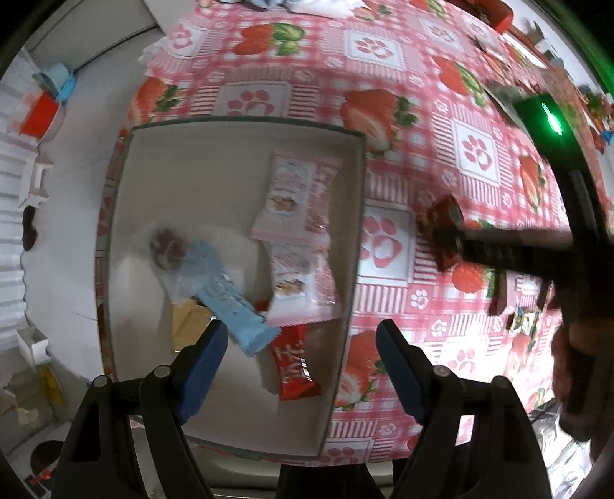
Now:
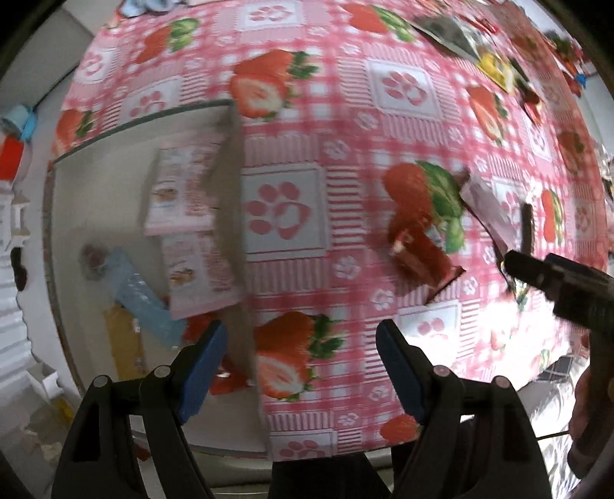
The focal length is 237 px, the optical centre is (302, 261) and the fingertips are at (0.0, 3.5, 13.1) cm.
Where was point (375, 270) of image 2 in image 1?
[438, 304]
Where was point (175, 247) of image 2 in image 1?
[287, 256]
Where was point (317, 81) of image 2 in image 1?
[416, 131]
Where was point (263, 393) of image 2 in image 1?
[331, 401]
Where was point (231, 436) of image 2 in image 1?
[287, 440]
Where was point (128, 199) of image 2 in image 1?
[230, 195]
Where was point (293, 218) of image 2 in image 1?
[387, 250]
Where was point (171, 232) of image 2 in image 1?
[285, 242]
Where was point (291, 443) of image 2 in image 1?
[331, 450]
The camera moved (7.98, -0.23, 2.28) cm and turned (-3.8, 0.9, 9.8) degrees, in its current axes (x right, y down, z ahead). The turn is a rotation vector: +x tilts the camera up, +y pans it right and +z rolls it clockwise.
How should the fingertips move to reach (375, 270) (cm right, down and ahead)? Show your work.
Same point in image 1: (438, 304)
Lens distortion: too large to triangulate
Depth ≈ 19.3 cm
Right of the camera ≈ 6.2 cm
Down from the camera ≈ 0.8 cm
From the fingertips = (right, down, depth) − fingertips = (6.2, 0.8, 19.3) − (0.0, 3.5, 13.1) = (6.2, -2.7, 6.2) cm
Would the fingertips close on that exact spot? no
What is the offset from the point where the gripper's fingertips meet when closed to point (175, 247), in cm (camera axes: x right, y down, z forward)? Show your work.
Same point in image 1: (287, 256)
Lens distortion: too large to triangulate
Depth ≈ 16.2 cm
Right of the camera ≈ -9.7 cm
Down from the camera ≈ -1.1 cm
From the fingertips = (right, down, depth) − fingertips = (-9.7, -1.1, 16.2) − (0.0, 3.5, 13.1) = (-9.7, -4.6, 3.1) cm
Would the fingertips close on that exact spot? no
